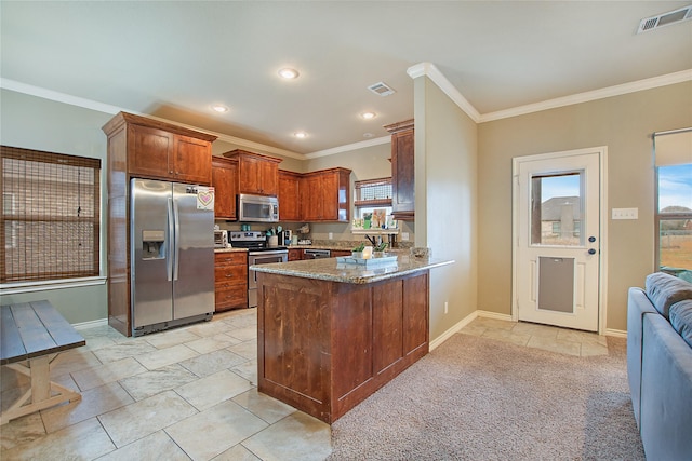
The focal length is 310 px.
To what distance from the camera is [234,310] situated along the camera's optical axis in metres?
4.77

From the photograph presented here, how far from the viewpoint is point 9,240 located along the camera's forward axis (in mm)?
3348

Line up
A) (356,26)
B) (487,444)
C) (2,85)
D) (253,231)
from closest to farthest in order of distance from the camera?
(487,444) < (356,26) < (2,85) < (253,231)

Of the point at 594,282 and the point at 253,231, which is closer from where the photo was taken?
the point at 594,282

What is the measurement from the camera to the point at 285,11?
7.38ft

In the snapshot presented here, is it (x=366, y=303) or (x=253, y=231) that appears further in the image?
(x=253, y=231)

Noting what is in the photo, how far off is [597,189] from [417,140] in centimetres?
228

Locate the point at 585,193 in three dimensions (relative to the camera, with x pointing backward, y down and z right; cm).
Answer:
(-368, -43, 282)

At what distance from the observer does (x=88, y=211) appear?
386 cm

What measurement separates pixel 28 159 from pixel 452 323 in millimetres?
5132

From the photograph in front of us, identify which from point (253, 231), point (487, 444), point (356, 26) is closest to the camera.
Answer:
point (487, 444)

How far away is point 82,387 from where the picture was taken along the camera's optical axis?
7.89ft

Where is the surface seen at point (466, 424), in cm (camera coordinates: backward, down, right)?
(-196, 122, 76)

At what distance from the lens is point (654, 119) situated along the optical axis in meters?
3.31

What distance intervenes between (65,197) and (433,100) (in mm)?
4335

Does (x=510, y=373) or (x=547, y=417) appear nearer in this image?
(x=547, y=417)

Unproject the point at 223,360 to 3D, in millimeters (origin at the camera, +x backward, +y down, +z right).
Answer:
(-2943, 1223, -1157)

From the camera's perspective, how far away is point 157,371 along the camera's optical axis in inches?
105

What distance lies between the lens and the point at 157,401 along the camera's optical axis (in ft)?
7.28

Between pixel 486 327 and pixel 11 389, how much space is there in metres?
4.50

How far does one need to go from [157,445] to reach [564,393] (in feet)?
9.03

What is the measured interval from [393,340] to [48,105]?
4547 millimetres

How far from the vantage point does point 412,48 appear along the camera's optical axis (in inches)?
106
